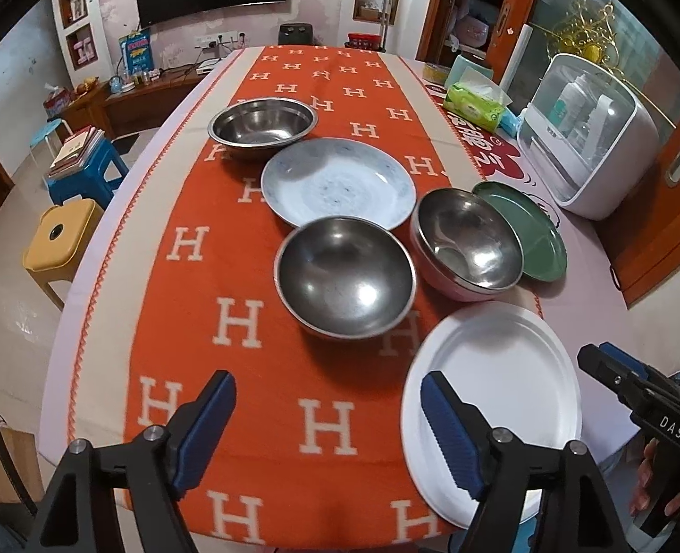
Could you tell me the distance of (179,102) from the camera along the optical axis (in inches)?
61.15

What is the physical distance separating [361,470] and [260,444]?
8.4 cm

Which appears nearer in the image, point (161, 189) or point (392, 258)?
point (392, 258)

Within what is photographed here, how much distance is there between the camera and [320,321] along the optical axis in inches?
8.77

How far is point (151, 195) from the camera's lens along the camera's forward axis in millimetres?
321

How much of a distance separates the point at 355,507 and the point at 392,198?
0.327 metres

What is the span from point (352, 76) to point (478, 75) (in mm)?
299

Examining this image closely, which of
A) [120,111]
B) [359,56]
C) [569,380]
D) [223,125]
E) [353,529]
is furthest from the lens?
[120,111]

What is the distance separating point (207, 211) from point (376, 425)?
0.290 metres

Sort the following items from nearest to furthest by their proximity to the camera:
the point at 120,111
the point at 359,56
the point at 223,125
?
the point at 223,125
the point at 359,56
the point at 120,111

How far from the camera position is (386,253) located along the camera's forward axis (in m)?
0.249

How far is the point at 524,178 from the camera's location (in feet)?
1.500

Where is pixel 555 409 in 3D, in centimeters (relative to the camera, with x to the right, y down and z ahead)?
(24.1, 13.8, 22.8)

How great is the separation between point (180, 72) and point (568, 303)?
242.8 centimetres

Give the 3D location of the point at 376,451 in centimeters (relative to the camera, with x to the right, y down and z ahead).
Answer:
(3.1, 14.1, 20.4)

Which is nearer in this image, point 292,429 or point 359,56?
point 292,429

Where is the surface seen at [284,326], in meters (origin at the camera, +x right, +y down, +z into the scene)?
(-0.049, 0.044, 0.252)

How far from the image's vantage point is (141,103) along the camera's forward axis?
4.815 ft

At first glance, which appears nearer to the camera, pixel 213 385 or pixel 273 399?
pixel 213 385

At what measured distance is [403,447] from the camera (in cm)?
19.3

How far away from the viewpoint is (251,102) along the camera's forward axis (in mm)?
380

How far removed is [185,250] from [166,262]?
0.025 m

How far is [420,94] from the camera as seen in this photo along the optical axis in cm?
57.8
